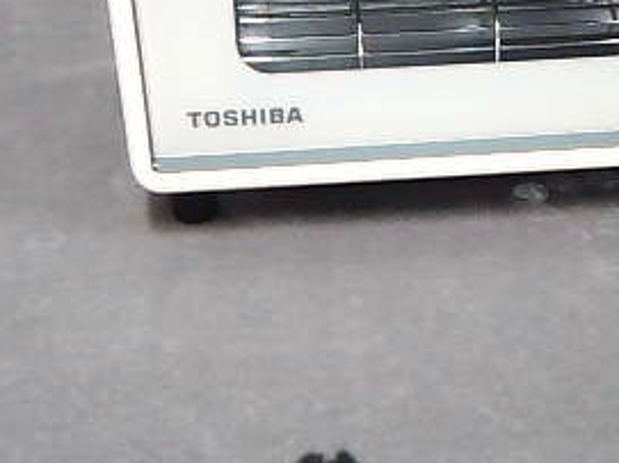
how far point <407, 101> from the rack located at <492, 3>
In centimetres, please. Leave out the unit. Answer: 4.4
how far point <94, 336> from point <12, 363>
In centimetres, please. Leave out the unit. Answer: 2.7
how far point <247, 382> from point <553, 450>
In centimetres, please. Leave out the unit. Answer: 9.5
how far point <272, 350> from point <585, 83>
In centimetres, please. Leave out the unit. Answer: 14.8
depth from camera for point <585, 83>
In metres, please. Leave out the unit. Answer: 0.371
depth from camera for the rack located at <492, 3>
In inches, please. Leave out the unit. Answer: 13.9
